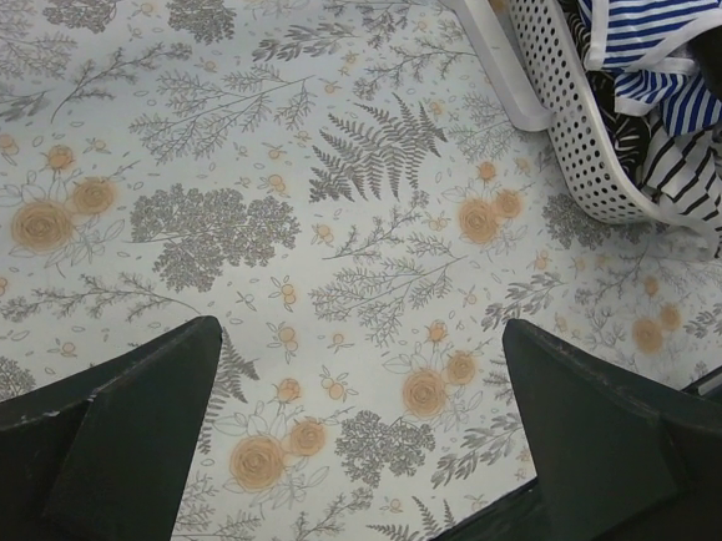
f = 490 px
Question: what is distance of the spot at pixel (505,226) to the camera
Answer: About 18.9in.

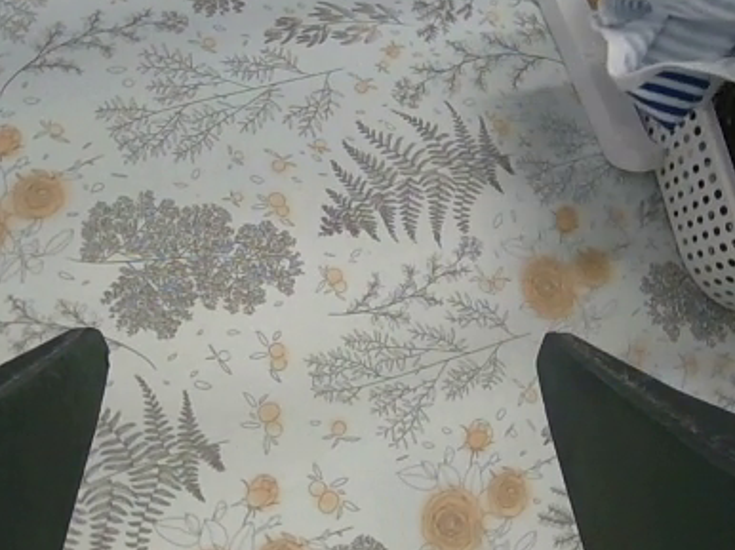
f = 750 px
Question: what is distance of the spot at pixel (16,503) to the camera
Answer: About 4.2in.

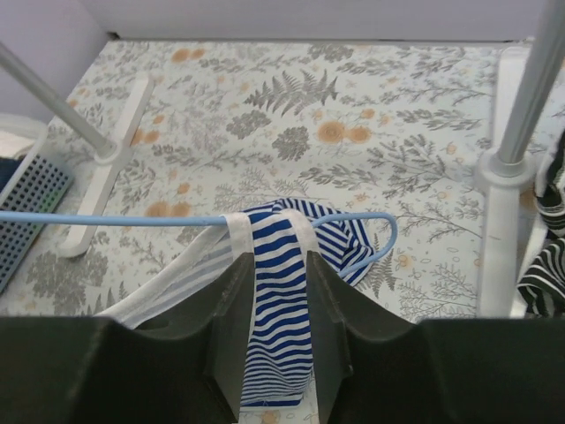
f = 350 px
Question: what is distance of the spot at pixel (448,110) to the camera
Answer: About 18.3in.

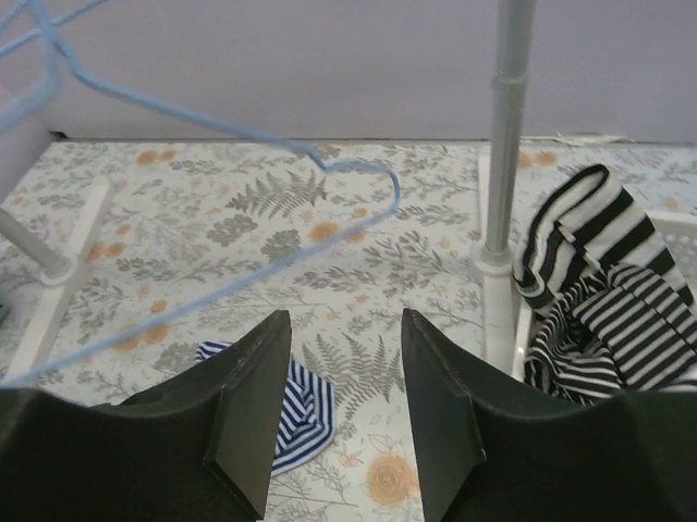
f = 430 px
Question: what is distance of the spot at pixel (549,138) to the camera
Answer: About 24.9in.

